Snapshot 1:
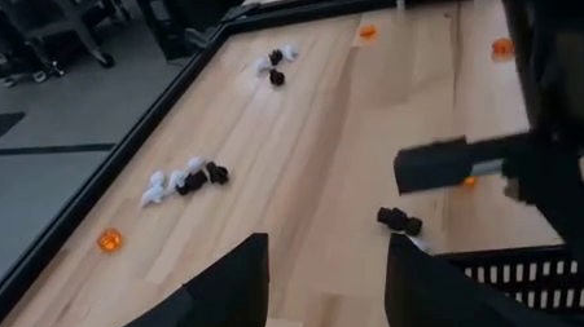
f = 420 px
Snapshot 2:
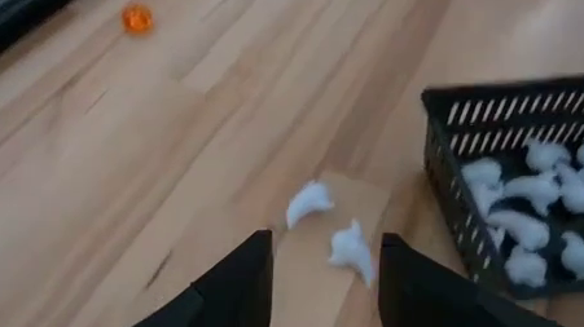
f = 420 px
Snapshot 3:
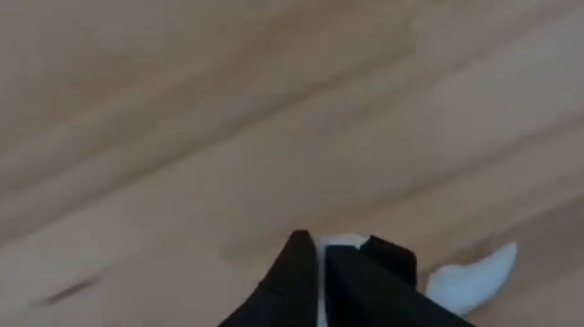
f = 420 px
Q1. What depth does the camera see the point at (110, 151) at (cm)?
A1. 12.6

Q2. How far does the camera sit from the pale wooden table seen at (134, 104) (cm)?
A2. 12.5

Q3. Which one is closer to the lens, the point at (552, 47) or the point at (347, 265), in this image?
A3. point at (347, 265)

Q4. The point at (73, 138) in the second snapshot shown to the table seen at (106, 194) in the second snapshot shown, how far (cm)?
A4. 5.1

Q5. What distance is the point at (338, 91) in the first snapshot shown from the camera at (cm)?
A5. 51.7

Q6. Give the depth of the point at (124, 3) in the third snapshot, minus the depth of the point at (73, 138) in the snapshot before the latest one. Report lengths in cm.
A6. -14.2

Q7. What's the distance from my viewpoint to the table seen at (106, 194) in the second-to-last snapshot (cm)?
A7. 23.9

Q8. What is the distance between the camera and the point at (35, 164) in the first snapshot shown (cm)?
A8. 255.1

